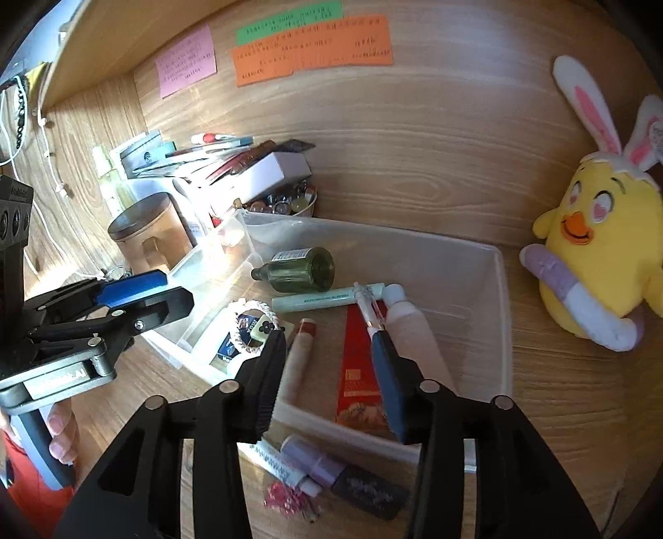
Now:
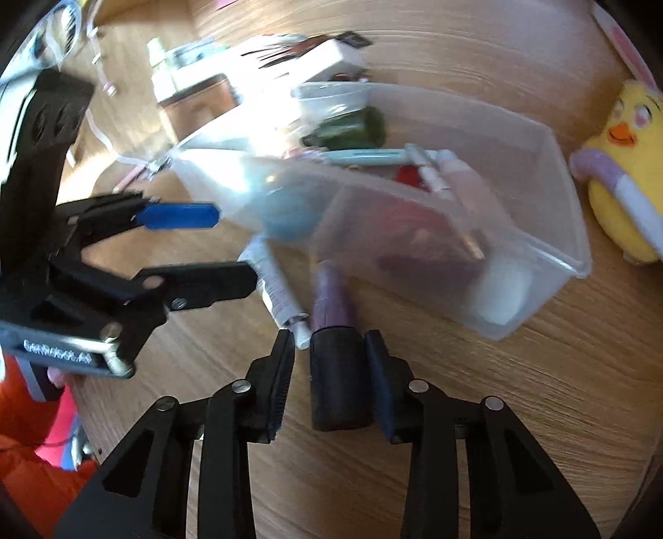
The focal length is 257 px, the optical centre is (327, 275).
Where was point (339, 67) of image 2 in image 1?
[283, 182]
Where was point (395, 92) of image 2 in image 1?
[341, 228]
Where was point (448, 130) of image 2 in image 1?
[396, 262]
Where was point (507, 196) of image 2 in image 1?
[456, 315]
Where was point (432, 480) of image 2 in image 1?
on the gripper
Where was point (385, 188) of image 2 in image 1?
[333, 426]
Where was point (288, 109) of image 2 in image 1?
[236, 240]
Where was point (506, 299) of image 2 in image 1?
hidden
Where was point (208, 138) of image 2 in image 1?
hidden
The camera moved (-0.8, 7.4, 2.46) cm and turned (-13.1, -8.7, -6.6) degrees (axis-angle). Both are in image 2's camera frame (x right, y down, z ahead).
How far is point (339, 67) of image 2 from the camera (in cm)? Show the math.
Match in image 1: (283, 182)
Lens distortion: too large to triangulate
Estimated depth ≈ 23.1 cm
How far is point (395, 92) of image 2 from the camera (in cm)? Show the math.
Match in image 1: (341, 228)
Lens distortion: too large to triangulate
Estimated depth ≈ 17.6 cm
